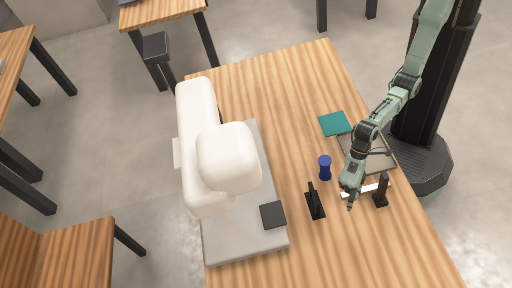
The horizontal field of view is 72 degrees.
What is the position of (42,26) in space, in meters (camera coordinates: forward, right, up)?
(4.093, -2.490, 1.371)

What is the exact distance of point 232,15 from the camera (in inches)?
152.56

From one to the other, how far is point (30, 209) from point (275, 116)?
2.17 metres

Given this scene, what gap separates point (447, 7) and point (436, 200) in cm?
137.6

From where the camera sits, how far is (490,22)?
311.2cm

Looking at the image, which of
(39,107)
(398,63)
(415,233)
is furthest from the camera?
(39,107)

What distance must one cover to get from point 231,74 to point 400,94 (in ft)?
3.58

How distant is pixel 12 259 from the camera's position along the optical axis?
1.74 meters

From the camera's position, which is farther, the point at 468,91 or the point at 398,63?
the point at 398,63

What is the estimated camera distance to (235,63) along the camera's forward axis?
2.22 m

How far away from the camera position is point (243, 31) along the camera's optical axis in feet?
12.02

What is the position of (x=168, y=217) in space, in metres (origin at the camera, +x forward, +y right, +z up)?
(2.499, -0.623, -0.524)

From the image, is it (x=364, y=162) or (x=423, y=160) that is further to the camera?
(x=423, y=160)

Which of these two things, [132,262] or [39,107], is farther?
[39,107]

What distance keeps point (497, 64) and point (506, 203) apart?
1267 mm

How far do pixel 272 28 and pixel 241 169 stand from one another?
2831mm

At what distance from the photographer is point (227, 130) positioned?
1.16 m

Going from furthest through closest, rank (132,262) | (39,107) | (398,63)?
(39,107)
(398,63)
(132,262)

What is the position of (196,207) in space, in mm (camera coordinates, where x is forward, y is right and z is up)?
(1155, -196, -209)

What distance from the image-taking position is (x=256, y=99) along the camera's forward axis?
6.565 feet

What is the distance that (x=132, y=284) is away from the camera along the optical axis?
2.25 m

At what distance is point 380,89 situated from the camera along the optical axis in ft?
9.41

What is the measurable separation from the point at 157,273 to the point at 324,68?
5.449 ft
